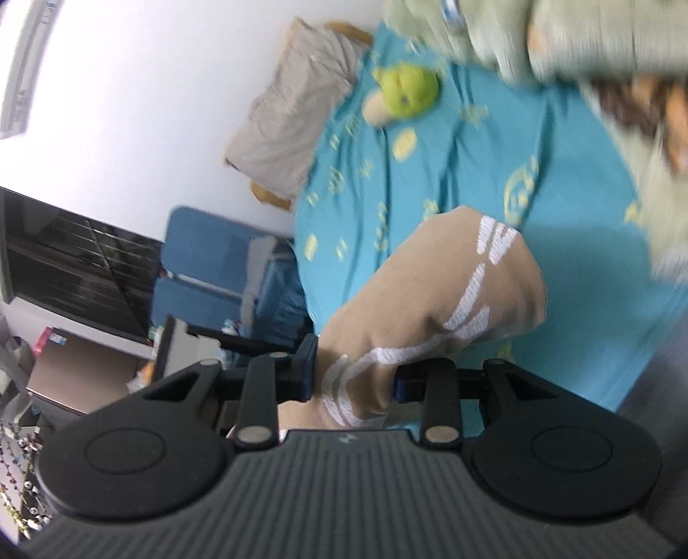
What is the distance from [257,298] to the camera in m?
1.25

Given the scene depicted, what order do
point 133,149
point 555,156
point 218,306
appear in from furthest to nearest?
point 218,306 → point 133,149 → point 555,156

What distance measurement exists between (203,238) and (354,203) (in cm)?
105.4

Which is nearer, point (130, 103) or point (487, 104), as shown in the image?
point (487, 104)

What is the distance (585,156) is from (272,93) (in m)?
1.14

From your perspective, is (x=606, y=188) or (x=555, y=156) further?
(x=555, y=156)

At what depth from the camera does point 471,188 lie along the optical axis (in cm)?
38.1

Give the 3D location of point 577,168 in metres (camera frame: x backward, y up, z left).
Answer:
(-0.252, 0.100, -0.228)

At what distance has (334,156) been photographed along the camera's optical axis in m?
0.87

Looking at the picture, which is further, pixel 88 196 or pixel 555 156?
pixel 88 196

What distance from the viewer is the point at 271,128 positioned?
1087 millimetres

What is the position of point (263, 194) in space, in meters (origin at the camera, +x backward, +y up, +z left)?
(-1.309, 0.313, 0.369)

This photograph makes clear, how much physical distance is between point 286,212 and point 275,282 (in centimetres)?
42.2

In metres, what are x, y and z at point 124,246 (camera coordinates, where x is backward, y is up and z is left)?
(-1.487, 0.124, 1.278)

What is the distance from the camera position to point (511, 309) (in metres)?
0.10

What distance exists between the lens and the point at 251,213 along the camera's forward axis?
1477 mm

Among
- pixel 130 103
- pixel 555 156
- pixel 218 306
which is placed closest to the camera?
pixel 555 156

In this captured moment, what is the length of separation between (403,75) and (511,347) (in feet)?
1.66

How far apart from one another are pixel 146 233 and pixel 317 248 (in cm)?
112.8

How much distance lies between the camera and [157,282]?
153.5 centimetres

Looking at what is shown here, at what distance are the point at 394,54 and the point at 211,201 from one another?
1051 mm

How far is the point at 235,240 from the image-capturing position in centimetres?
149.7

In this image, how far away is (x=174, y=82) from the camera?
105.1cm
